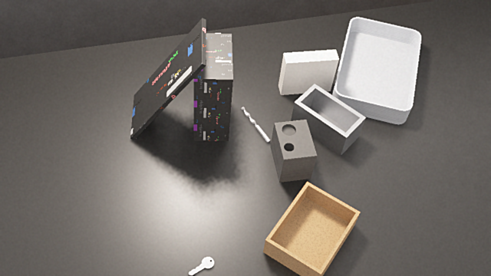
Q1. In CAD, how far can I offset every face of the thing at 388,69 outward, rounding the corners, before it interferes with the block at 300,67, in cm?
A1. approx. 0.5 centimeters

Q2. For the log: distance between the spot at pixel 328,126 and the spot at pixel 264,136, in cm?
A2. approx. 11.8 centimeters

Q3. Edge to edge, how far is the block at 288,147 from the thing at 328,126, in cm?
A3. approx. 2.6 centimeters

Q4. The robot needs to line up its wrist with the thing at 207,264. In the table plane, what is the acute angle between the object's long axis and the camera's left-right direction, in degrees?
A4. approx. 25°

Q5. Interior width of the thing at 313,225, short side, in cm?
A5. approx. 8.8 centimeters

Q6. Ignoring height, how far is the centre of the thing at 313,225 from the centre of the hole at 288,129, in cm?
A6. approx. 16.9 centimeters

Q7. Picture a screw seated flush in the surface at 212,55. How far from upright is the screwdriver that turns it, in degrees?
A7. approx. 0°

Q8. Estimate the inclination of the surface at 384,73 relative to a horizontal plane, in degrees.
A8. approx. 0°

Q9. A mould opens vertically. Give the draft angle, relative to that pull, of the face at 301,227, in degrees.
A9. approx. 90°

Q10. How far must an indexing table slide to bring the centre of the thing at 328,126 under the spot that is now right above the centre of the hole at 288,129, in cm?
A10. approx. 9.6 centimeters

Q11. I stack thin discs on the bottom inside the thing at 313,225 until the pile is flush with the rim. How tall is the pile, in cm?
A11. approx. 3.7 centimeters

